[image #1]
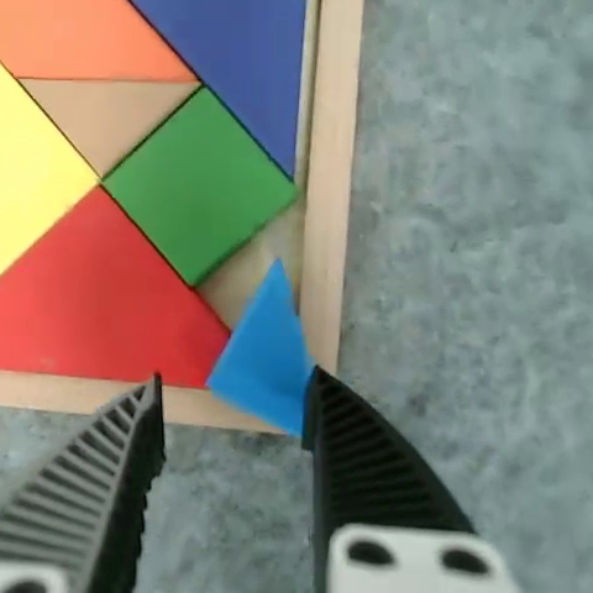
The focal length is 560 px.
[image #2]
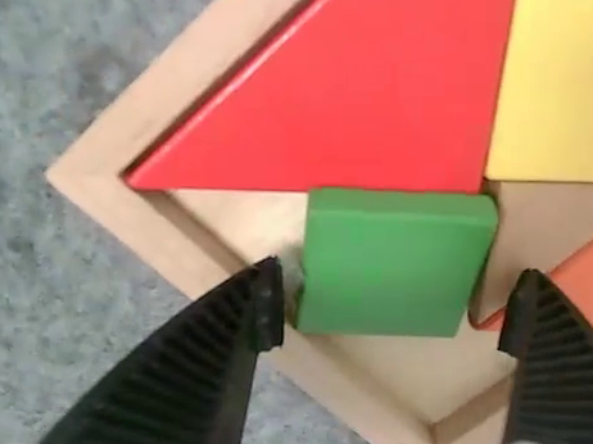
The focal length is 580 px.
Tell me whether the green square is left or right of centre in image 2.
right
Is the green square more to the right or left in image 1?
left
